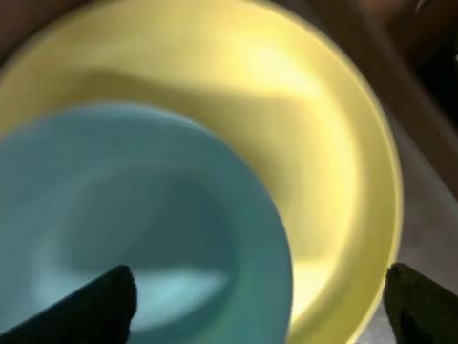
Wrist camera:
Operator check: the light-blue bowl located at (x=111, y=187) left or right of TCP?
left

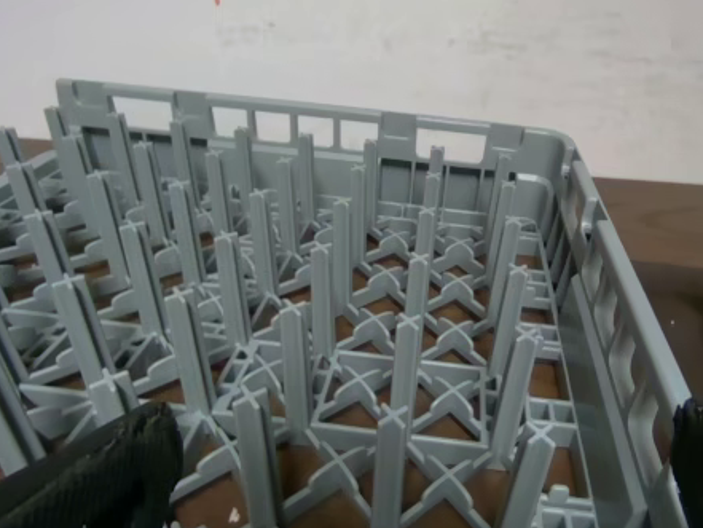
Operator check: the dish rack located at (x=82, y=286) left or right of TCP?
left

